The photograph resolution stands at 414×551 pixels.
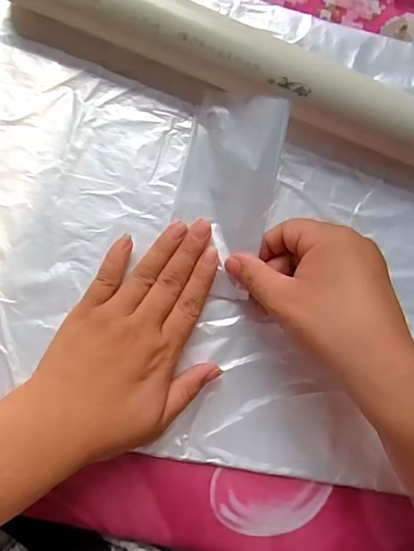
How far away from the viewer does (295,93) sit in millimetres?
279

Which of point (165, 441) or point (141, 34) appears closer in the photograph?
point (141, 34)

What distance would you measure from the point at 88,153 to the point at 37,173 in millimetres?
34

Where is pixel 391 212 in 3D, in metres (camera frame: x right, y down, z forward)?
(0.127, -0.044, 0.321)

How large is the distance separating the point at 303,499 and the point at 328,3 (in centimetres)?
33.8

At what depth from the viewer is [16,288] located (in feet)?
0.95

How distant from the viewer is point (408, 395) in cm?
22.9

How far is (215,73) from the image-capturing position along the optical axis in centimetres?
27.8

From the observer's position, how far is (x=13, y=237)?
0.29 meters

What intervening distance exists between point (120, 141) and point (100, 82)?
4.0 cm

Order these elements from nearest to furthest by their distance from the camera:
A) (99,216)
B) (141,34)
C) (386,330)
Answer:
(386,330) < (141,34) < (99,216)

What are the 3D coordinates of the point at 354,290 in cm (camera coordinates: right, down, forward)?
(7.7, 0.8, 24.6)

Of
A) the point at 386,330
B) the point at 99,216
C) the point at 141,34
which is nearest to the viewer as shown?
the point at 386,330

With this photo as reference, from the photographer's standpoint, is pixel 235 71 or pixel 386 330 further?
pixel 235 71

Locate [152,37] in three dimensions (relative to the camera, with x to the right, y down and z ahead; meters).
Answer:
(-0.032, -0.138, 0.269)

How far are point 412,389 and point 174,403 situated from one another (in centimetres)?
13.1

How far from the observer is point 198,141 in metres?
0.30

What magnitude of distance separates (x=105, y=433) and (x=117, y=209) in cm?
13.4

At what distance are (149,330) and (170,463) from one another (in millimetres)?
92

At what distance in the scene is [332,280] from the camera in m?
0.25

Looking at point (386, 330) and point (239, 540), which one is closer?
point (386, 330)

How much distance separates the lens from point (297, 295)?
256mm

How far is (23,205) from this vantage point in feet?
0.96
